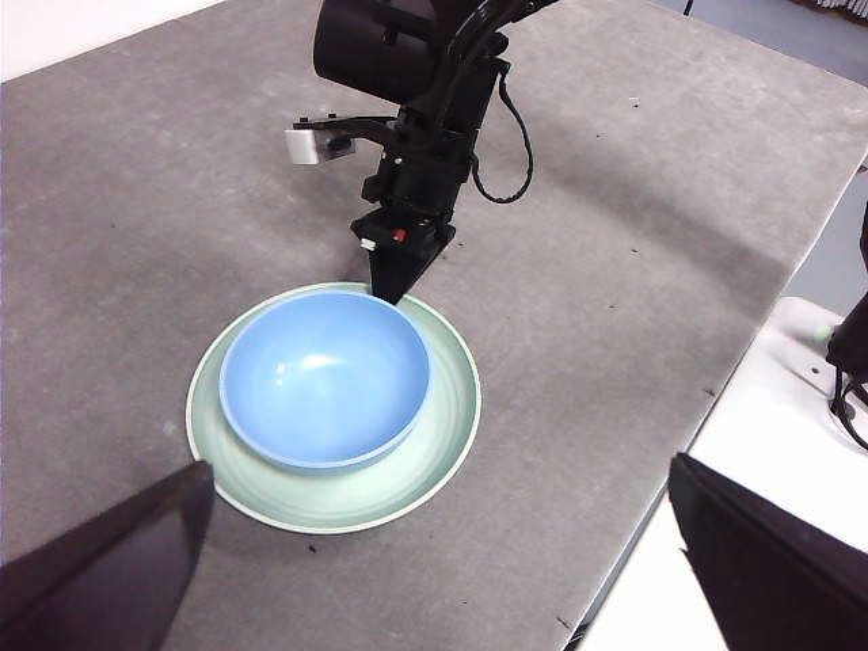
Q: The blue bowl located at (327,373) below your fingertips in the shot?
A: No.
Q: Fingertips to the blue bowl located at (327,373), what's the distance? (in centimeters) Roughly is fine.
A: 33 cm.
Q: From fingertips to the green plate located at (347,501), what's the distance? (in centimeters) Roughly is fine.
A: 28 cm.
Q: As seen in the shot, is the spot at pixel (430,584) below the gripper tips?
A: Yes.
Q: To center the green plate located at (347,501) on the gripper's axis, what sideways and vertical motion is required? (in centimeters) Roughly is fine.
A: Left by 6 cm and down by 16 cm.
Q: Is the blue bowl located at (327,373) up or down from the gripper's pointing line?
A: Down.
